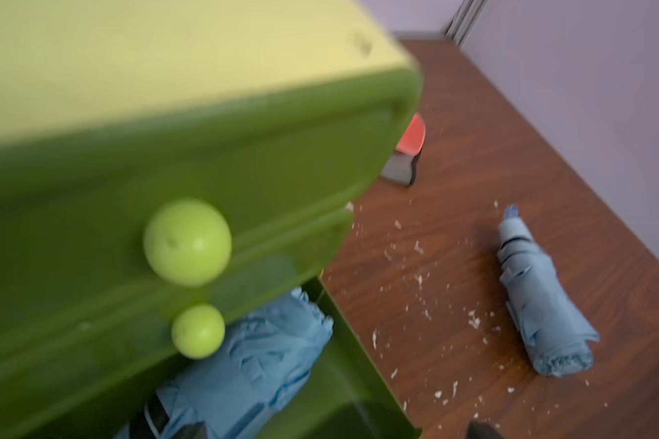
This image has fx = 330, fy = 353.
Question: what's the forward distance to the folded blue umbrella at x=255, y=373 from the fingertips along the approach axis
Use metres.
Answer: 0.079 metres

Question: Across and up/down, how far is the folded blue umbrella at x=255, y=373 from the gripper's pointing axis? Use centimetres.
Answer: Left: 4.3 centimetres; down: 6.2 centimetres

